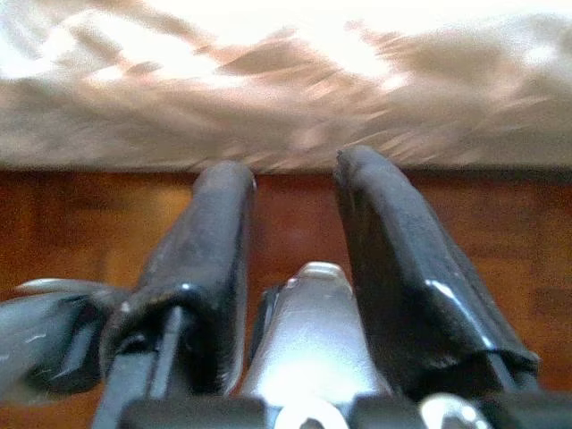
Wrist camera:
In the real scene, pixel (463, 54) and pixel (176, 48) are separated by 9.4 inches, point to point.
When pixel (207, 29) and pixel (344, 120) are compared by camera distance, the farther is pixel (344, 120).
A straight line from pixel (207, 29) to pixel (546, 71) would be 11.4 inches long.
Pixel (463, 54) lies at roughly 11.5 inches from the camera.
